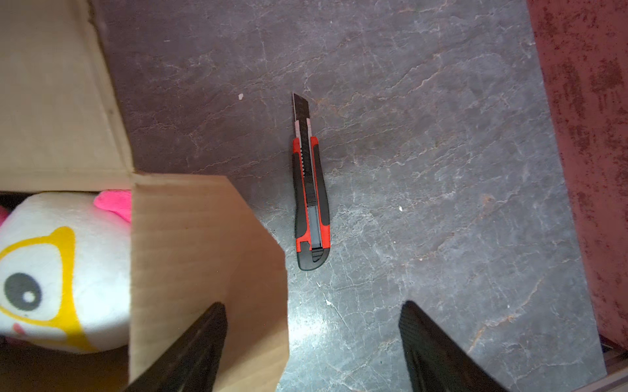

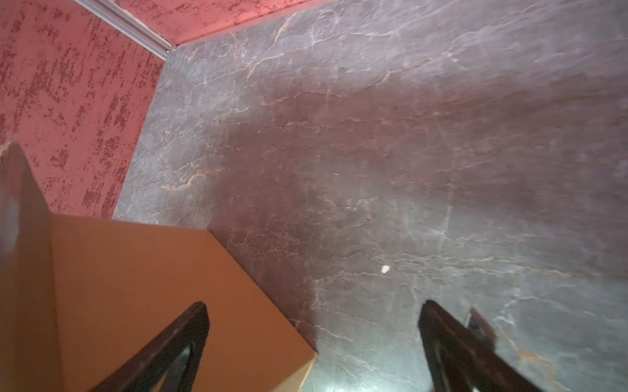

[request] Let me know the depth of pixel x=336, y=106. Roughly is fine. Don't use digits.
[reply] two hundred fifty-two millimetres
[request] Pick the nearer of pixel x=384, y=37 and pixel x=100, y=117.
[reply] pixel x=384, y=37
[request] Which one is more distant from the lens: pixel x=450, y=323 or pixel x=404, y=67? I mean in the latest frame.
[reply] pixel x=404, y=67
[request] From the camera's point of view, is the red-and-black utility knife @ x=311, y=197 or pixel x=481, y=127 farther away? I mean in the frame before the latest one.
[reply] pixel x=481, y=127
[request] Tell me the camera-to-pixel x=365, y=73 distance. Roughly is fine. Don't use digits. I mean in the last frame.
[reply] two hundred forty-one millimetres
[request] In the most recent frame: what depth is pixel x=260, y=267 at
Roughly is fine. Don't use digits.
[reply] two hundred sixty-four millimetres
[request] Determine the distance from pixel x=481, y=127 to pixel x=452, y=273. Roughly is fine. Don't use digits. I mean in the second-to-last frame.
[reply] one hundred ninety-three millimetres
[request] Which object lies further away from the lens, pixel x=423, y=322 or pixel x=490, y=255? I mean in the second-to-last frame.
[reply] pixel x=490, y=255
